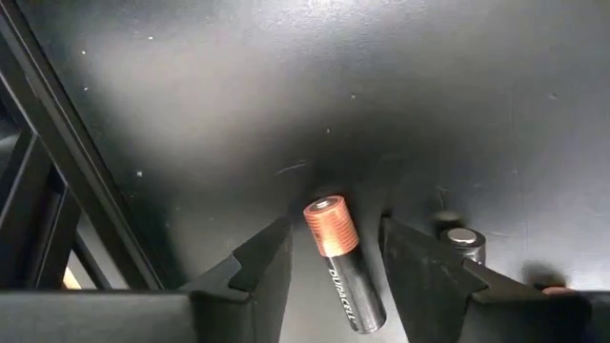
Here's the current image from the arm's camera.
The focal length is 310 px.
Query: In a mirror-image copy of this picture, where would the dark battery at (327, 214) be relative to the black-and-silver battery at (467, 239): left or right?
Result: right
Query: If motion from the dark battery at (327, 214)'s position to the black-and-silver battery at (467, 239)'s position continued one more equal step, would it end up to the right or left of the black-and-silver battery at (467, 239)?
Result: right
